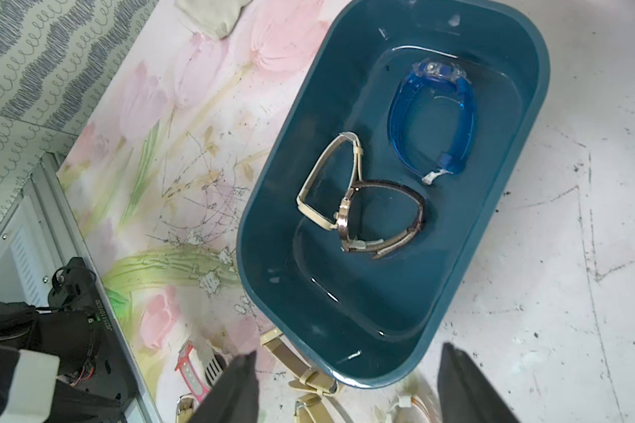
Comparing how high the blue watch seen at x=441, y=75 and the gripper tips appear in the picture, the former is higher.
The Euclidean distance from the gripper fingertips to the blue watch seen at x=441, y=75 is 219 mm.
